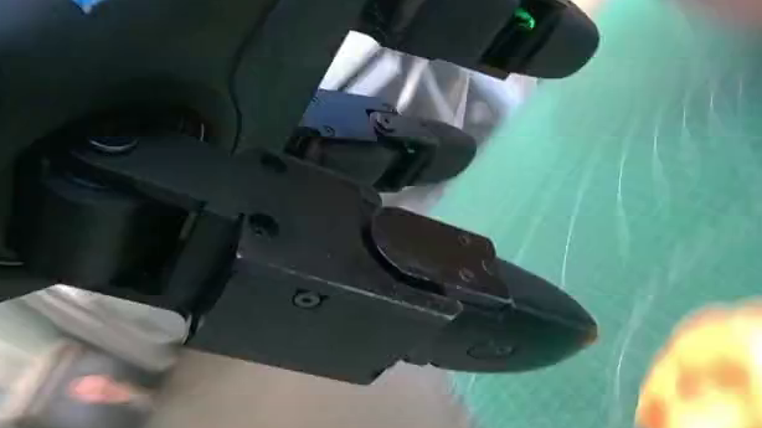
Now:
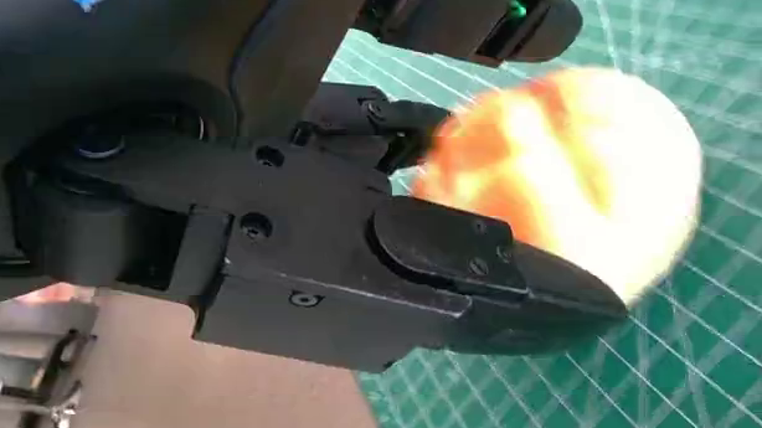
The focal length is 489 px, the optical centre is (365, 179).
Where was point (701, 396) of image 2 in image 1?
out of view
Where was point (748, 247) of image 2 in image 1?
out of view
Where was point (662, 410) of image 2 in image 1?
out of view
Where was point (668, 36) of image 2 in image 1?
out of view
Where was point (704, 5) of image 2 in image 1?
out of view
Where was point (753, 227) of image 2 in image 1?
out of view
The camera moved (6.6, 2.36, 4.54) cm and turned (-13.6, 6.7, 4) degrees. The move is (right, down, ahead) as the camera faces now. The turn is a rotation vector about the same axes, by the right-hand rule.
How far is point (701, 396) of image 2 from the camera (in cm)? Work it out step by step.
Match in image 1: out of view, so can't triangulate
Depth by eye ≈ 10.6 cm
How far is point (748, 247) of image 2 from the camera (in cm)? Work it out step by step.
Match in image 1: out of view, so can't triangulate
Depth by eye ≈ 11.2 cm
